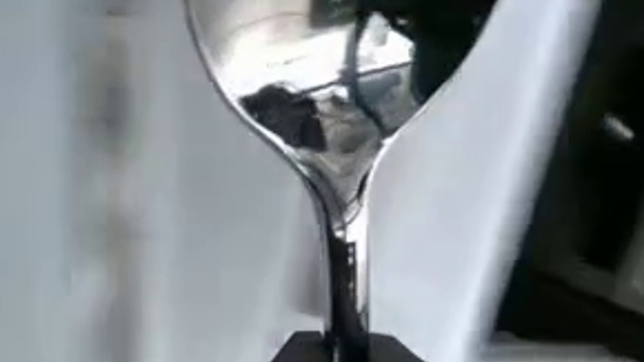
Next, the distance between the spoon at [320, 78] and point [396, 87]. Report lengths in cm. It comes to 1 cm.
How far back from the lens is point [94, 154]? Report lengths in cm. It's 13 cm away.
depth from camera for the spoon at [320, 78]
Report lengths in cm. Its depth is about 10 cm.
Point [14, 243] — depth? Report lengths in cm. Approximately 12 cm.
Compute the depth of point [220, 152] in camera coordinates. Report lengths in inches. About 6 in from the camera.
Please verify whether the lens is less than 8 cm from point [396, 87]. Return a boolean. False
